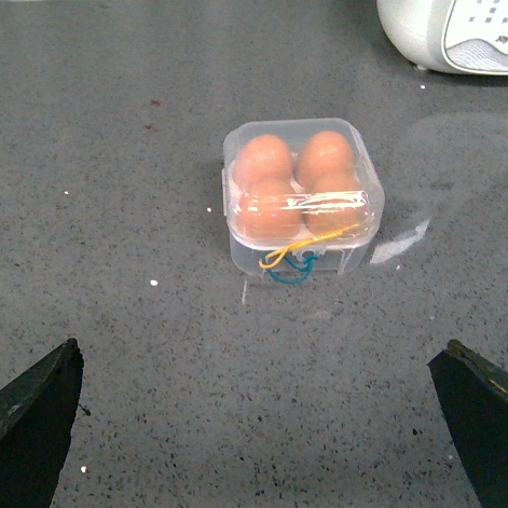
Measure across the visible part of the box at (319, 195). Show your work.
True span ≈ 9.8 cm
Opposite edges: (223, 197), (383, 195)
Span in the image = √((383 - 223)² + (197 - 195)²) = 160 px
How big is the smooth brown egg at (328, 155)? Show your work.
True span ≈ 3.9 cm
Opposite edges: (295, 167), (350, 148)
Span in the image = √((350 - 295)² + (167 - 148)²) = 58 px
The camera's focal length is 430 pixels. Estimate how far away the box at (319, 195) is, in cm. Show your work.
Distance from the camera = focal length × true span / span in the image = 430 × 9.8 / 160 = 26.3 cm
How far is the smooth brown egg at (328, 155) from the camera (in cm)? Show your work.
Distance from the camera = focal length × true span / span in the image = 430 × 3.9 / 58 = 28.9 cm
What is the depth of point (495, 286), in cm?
29.1
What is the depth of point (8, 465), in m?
0.070
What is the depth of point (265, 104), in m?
0.438
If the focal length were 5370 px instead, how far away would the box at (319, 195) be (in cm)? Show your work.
Distance from the camera = focal length × true span / span in the image = 5370 × 9.8 / 160 = 328.9 cm
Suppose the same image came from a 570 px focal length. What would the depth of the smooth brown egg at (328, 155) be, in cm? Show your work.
Distance from the camera = focal length × true span / span in the image = 570 × 3.9 / 58 = 38.3 cm
